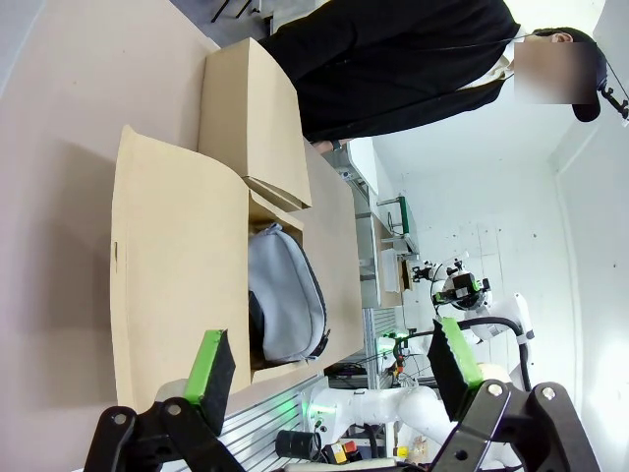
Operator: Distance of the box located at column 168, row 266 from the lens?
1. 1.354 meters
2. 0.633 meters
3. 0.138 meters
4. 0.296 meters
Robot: 4.
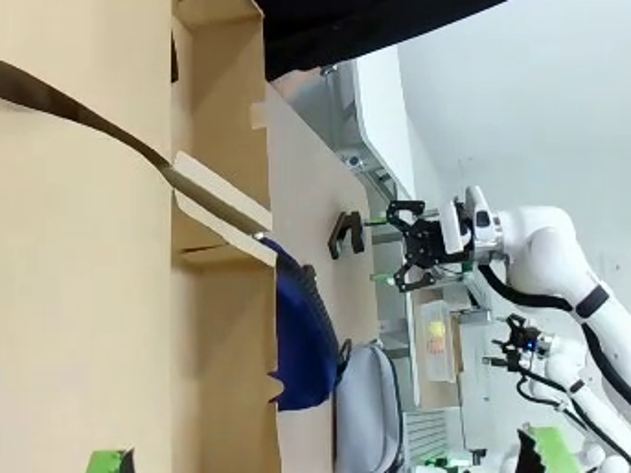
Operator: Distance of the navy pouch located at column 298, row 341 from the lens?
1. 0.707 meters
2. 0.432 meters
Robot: 1.
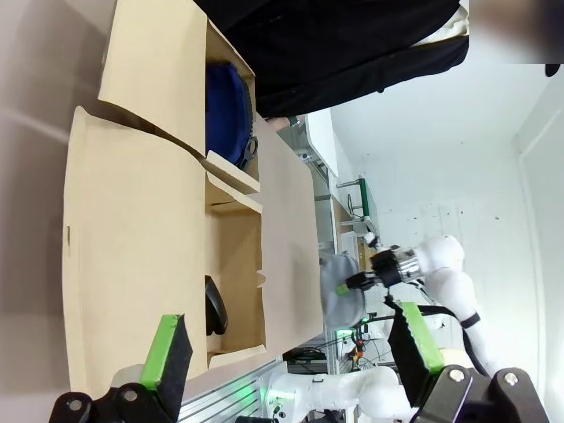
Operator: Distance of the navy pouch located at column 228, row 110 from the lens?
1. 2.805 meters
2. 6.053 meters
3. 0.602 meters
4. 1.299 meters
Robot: 3.
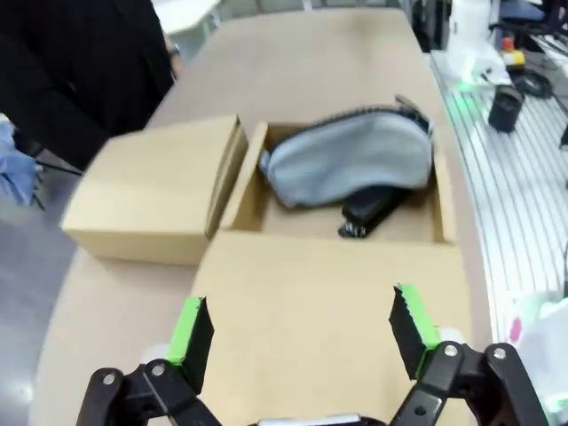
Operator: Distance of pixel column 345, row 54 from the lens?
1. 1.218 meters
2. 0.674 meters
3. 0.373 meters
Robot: 2.
